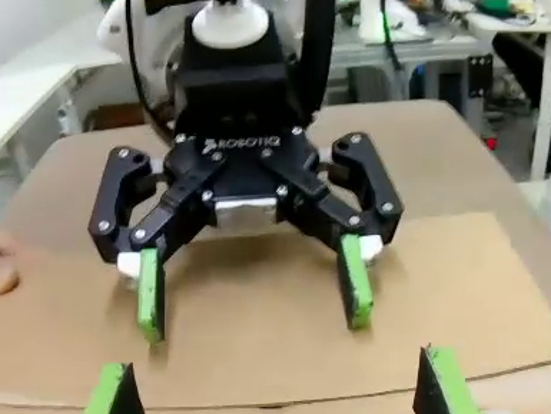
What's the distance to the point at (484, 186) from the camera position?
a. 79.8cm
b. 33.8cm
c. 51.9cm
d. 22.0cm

c

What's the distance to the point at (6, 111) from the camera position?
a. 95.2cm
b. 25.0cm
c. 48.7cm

a

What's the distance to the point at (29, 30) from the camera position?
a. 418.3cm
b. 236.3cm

b

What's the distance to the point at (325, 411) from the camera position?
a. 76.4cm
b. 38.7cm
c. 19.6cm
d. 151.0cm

c

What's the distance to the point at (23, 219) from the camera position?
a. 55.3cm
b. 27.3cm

a

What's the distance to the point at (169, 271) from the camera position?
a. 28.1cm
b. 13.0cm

a

